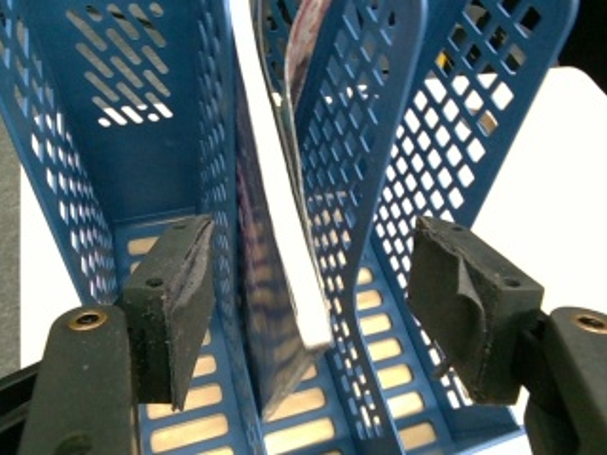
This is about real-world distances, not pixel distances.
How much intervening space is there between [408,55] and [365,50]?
0.047m

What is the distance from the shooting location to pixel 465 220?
0.295 m

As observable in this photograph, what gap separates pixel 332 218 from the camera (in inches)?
11.89

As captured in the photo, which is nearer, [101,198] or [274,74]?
[274,74]

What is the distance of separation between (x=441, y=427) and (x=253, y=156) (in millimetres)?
316

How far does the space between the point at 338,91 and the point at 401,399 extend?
0.261 metres

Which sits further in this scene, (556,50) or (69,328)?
(556,50)

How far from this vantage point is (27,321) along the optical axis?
328 mm

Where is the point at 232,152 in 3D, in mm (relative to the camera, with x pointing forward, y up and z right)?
(188, 35, -33)

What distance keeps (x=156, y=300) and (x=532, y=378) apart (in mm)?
66

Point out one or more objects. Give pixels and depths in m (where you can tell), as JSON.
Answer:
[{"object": "rack", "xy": [114, 179], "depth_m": 0.326}, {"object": "magazine", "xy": [275, 285]}]

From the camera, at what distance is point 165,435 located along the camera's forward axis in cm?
31.0

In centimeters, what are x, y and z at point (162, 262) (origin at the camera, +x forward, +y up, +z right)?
(7.9, -0.7, -2.8)

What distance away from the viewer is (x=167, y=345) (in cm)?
7.2

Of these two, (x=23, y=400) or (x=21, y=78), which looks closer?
(x=23, y=400)

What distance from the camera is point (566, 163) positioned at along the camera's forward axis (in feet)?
1.818

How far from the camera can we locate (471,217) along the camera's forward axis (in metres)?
0.290

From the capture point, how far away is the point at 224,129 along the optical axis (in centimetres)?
18.9
